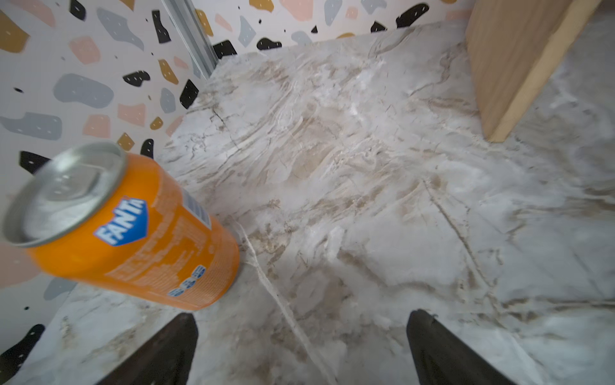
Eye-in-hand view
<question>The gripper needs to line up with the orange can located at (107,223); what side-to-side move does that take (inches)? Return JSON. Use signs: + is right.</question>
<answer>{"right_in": -3.3}</answer>
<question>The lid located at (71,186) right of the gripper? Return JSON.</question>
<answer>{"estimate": false}</answer>
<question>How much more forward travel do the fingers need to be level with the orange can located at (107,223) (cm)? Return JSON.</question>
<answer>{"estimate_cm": 1.5}</answer>
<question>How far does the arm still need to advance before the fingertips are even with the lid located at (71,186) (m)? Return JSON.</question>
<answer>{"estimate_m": 0.027}</answer>
